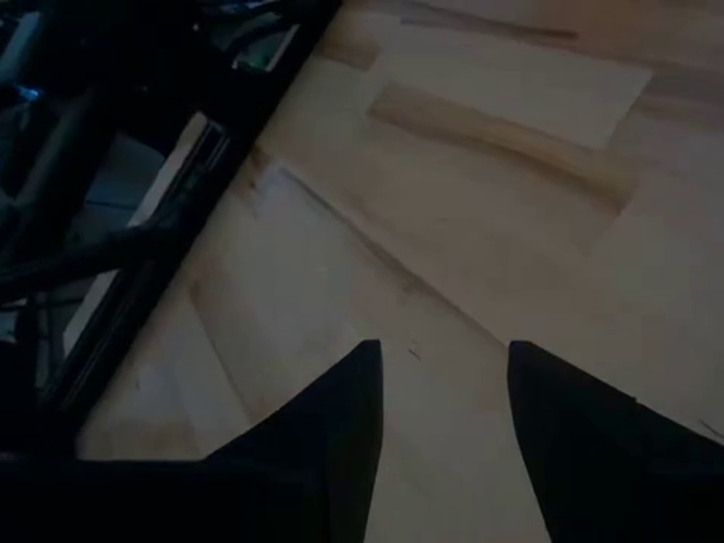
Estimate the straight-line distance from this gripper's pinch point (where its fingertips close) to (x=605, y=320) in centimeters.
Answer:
10.3

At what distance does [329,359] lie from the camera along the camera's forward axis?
0.280 metres

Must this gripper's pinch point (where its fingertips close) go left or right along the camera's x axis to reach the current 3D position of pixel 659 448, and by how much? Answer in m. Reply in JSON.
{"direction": "right", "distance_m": 0.017}

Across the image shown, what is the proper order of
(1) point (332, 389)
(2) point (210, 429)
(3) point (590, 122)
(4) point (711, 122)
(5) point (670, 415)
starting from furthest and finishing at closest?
1. (2) point (210, 429)
2. (3) point (590, 122)
3. (4) point (711, 122)
4. (5) point (670, 415)
5. (1) point (332, 389)

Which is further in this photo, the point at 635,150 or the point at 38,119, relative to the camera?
the point at 38,119

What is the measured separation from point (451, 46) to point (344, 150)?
0.319 feet

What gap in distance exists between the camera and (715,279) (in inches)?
6.23

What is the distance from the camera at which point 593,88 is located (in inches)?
8.63

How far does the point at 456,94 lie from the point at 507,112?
43 millimetres

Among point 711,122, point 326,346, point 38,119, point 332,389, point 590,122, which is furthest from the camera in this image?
point 38,119

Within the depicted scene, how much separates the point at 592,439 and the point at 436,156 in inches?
9.04

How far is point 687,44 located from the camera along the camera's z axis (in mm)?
194

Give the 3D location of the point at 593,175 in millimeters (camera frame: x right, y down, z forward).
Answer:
(100, -42, 204)

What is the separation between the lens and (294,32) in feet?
1.399

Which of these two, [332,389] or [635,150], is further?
[635,150]

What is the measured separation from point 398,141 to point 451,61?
0.058 metres

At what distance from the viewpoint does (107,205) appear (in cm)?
80.0

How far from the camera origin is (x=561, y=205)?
210 mm

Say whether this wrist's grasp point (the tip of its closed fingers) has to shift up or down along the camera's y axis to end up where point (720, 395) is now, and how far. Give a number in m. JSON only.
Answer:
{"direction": "down", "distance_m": 0.021}

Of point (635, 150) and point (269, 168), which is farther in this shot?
point (269, 168)

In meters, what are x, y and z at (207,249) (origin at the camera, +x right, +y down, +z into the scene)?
(-0.133, -0.019, 0.437)

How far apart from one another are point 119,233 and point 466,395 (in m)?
0.355

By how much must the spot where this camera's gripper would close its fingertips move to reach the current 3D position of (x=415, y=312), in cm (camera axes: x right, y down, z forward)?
(0.8, 0.2, 14.0)

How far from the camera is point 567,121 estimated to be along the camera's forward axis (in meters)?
0.223

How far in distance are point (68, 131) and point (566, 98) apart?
75.3cm

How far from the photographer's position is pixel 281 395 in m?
0.299

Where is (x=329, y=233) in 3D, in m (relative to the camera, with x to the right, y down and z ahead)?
(-0.020, -0.025, 0.322)
